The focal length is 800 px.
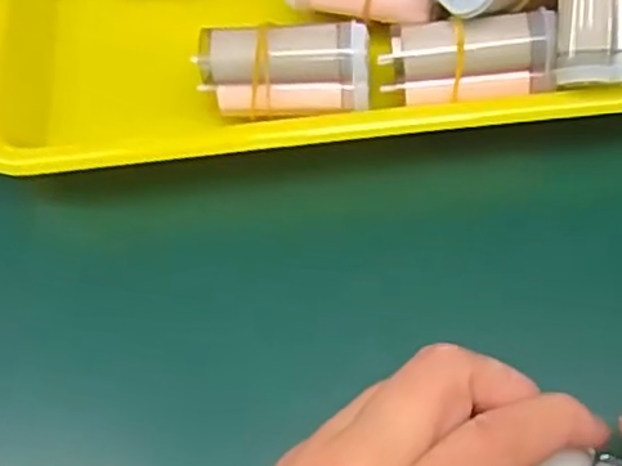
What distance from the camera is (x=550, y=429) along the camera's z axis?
0.197m

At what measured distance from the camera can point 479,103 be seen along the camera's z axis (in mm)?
320

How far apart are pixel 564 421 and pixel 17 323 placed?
22.9 centimetres

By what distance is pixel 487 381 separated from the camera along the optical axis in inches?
8.28

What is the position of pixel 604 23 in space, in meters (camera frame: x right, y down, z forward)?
(0.107, -0.075, 0.287)

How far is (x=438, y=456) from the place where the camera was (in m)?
0.187

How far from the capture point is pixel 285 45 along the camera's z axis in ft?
1.057

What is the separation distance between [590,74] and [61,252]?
22.5cm

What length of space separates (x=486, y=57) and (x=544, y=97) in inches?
1.11

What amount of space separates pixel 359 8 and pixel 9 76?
0.490ft

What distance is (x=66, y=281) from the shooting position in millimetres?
343

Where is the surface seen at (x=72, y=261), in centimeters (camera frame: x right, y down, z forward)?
(-9.7, 1.3, 34.8)

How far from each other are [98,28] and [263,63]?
4.26 inches

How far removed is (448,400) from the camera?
202 millimetres

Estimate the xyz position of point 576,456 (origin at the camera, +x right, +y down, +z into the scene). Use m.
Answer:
(0.074, 0.062, 0.211)

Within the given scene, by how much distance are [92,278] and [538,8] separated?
21.0 cm

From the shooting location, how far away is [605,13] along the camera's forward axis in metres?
0.286

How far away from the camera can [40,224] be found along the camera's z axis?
14.13 inches
